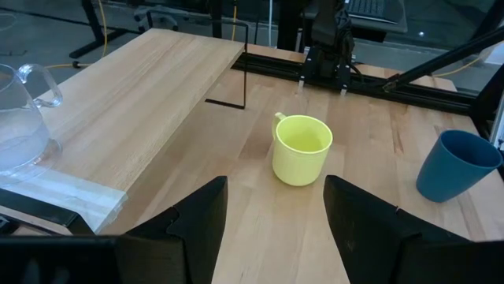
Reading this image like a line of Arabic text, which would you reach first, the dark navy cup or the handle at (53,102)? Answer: the dark navy cup
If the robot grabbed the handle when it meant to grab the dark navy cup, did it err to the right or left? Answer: left
